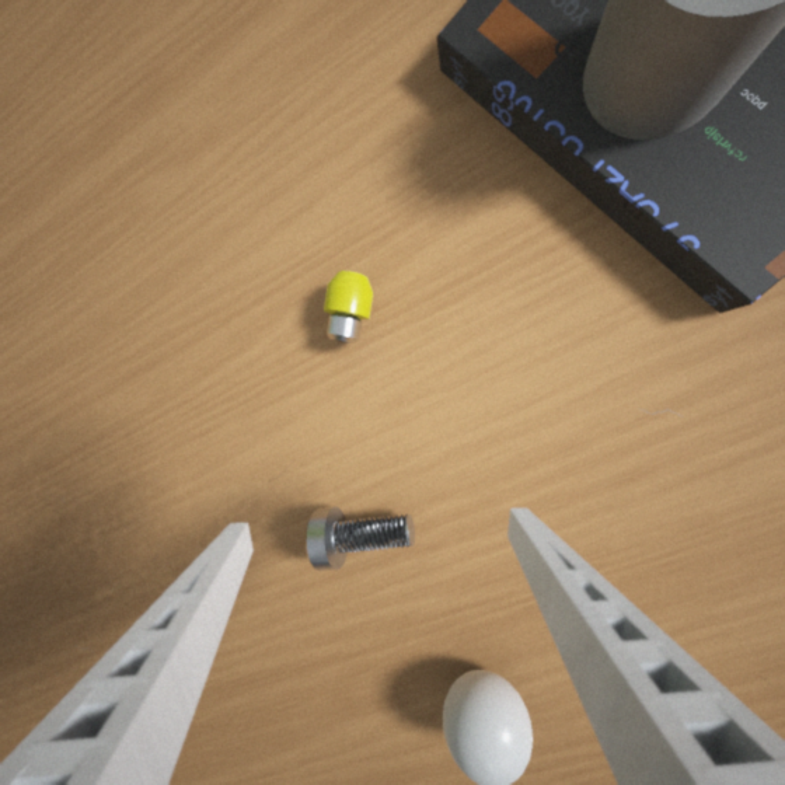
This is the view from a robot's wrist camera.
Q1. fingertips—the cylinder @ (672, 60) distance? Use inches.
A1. About 7 inches.

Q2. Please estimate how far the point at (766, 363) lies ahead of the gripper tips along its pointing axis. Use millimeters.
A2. 68 millimeters ahead.

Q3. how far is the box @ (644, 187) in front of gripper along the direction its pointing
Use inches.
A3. 3 inches in the pointing direction.

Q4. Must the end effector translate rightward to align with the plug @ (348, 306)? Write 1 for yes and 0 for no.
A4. 0

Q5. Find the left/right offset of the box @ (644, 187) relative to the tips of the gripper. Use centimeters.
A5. About 11 centimeters to the right, I think.

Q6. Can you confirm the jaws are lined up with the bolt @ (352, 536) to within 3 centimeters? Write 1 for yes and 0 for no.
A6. 0

